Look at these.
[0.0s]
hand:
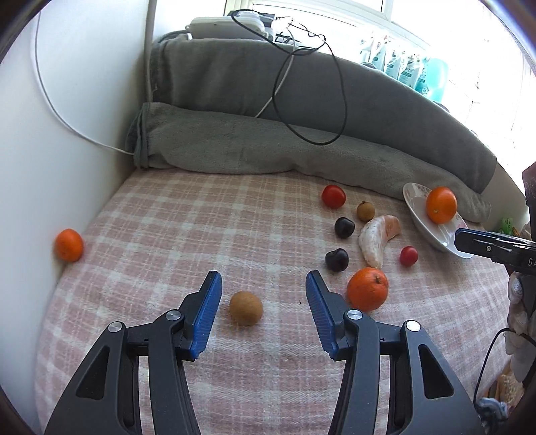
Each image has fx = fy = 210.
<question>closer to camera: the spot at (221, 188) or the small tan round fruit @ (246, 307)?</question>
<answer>The small tan round fruit @ (246, 307), I think.</answer>
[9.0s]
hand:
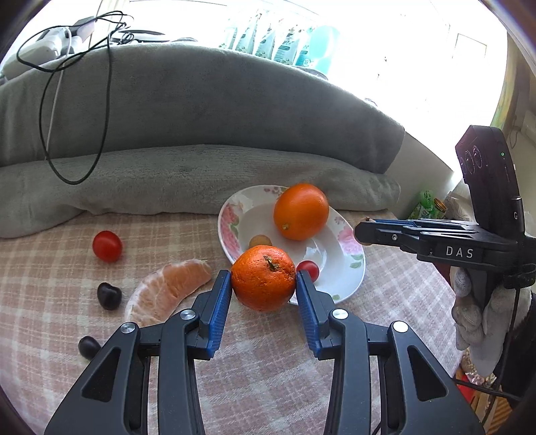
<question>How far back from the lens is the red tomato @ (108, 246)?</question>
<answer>About 154 mm from the camera.</answer>
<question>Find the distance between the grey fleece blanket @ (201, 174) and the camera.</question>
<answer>I'd say 221 mm.</answer>
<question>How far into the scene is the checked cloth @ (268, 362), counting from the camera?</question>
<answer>The depth is 147 mm.</answer>
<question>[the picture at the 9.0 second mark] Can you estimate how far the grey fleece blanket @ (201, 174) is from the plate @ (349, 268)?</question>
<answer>Best guess: 201 mm.</answer>
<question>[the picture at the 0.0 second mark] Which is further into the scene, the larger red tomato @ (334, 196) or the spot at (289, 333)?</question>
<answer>The larger red tomato @ (334, 196) is the more distant one.</answer>
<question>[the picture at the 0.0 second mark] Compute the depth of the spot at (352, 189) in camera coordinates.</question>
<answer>Depth: 315 mm.</answer>
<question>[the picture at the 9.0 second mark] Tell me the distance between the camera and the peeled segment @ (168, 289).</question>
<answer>154 mm, roughly.</answer>
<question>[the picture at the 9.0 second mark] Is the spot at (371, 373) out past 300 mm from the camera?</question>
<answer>no</answer>
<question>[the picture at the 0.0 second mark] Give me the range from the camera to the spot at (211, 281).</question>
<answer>About 104 mm from the camera.</answer>
